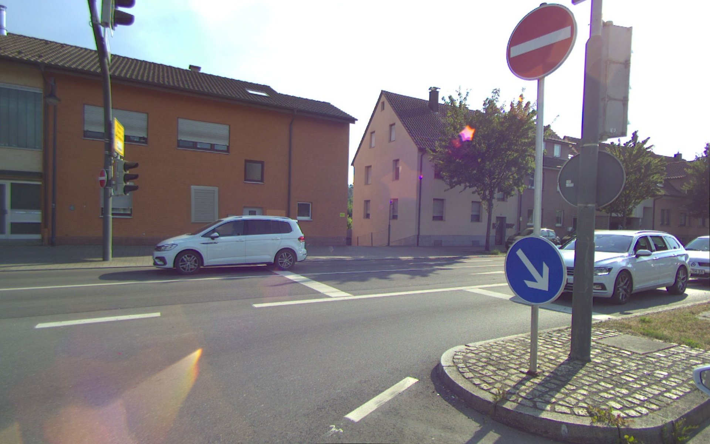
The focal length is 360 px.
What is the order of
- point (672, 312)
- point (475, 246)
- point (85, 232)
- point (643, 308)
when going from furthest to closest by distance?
point (475, 246)
point (85, 232)
point (643, 308)
point (672, 312)

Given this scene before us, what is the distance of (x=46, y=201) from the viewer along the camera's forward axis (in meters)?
14.6

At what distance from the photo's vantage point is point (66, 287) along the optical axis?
7805mm

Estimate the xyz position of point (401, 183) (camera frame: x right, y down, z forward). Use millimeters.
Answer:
(2908, -2650, 24408)

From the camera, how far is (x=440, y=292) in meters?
8.15

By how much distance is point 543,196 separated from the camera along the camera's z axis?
2882 centimetres

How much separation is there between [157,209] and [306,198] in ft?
23.8

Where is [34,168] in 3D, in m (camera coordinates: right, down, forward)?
(-12.86, -2.15, 14.51)

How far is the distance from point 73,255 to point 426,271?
12.3 meters

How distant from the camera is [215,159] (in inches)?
694

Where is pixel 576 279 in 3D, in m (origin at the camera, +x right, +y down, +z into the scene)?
(2.15, 0.52, 3.58)

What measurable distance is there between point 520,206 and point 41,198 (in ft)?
93.0

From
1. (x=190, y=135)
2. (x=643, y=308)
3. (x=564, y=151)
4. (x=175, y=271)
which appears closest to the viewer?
(x=643, y=308)

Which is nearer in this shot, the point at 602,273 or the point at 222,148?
the point at 602,273

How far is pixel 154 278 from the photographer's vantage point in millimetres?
9212

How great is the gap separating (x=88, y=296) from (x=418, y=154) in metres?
19.3

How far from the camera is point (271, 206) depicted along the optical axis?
1908 cm

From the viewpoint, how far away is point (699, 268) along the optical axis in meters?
10.2

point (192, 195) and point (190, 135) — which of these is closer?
point (190, 135)

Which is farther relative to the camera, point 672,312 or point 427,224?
point 427,224

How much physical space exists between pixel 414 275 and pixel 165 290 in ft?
21.1

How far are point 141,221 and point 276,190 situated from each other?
629cm

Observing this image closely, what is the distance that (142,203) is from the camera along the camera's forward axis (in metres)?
16.2
